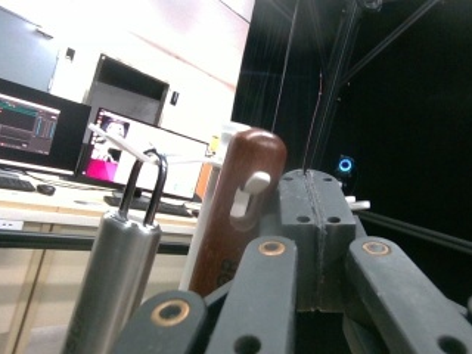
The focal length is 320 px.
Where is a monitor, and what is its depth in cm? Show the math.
Location: (22, 124)
Endpoints: (9, 167), (26, 87)
Apparent size = √((26 − 9)² + (167 − 87)²) = 82 px
Real size ≈ 33.7 cm
Distance = focal length × real size ÷ apparent size = 320 × 33.7 ÷ 82 = 131.5 cm
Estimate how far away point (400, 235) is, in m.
1.248
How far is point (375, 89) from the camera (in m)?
1.453
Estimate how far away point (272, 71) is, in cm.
185.1
